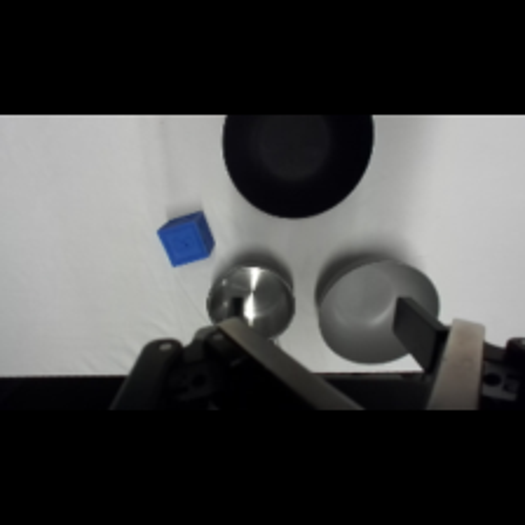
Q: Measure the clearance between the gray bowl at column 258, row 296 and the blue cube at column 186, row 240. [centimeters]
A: 5.6
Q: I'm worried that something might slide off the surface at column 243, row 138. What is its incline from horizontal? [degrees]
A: 53
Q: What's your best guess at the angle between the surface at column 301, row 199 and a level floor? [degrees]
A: 56
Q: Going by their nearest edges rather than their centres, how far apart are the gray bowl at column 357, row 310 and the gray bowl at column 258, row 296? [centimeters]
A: 3.5
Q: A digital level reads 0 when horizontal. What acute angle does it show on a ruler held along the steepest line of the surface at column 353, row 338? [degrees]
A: 58
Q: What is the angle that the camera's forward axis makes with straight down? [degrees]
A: 21
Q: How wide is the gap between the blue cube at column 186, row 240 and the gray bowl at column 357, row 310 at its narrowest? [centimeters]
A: 17.4
